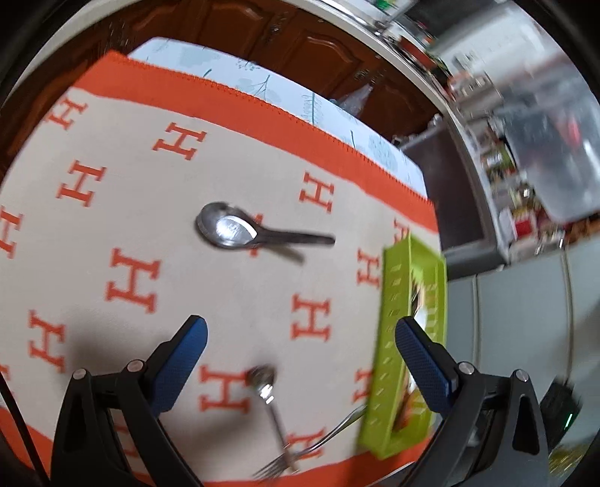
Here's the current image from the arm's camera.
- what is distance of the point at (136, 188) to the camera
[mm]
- roughly 170 millimetres
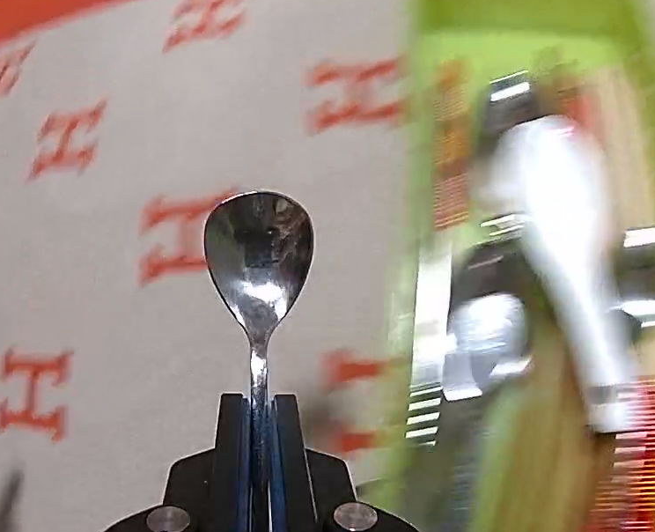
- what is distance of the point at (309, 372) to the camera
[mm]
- roughly 216 millimetres
